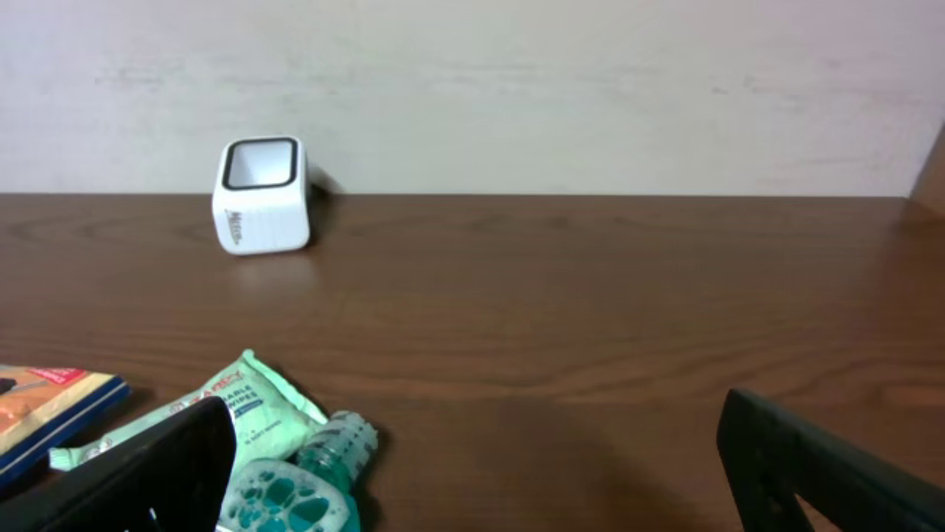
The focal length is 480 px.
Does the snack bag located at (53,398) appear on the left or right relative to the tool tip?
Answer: left
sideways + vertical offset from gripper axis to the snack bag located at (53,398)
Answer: 0.235 meters to the left / 0.109 meters down
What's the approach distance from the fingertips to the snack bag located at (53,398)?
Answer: 0.139 meters
